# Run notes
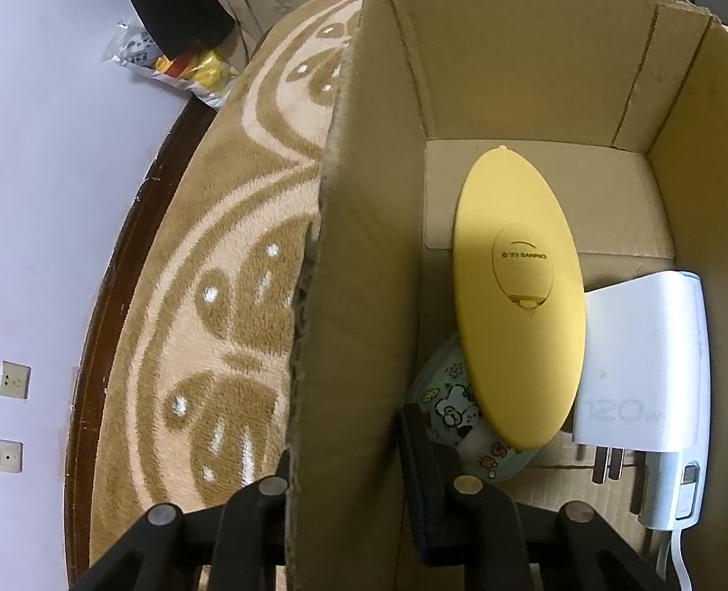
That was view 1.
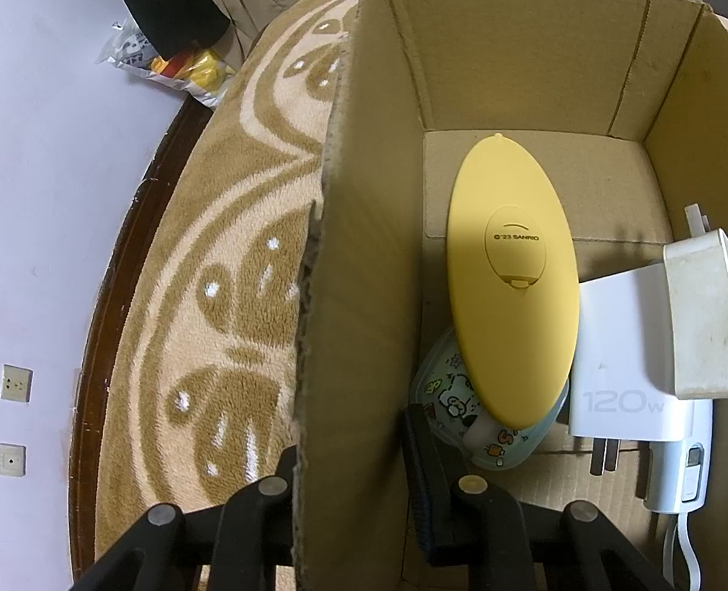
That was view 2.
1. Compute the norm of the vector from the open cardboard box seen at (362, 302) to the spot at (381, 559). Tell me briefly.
About 89 mm.
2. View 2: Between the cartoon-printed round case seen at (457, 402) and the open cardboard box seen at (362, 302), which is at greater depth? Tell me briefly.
The cartoon-printed round case is the farther one.
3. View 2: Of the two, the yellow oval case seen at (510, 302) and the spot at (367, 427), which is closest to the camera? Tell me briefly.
Pretty sure it's the spot at (367, 427).
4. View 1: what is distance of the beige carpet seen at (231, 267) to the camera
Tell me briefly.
It's about 230 mm away.
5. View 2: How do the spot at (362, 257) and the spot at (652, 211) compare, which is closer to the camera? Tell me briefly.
The spot at (362, 257), it seems.
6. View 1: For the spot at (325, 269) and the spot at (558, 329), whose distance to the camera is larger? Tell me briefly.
I think the spot at (558, 329).
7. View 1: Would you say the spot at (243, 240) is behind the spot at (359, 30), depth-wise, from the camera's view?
Yep
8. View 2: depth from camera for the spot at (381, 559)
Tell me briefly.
Roughly 101 mm.
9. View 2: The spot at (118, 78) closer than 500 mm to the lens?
Nope
